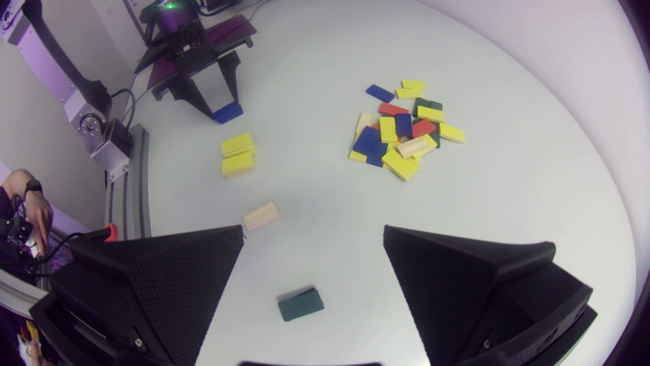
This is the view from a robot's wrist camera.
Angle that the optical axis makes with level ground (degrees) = 62
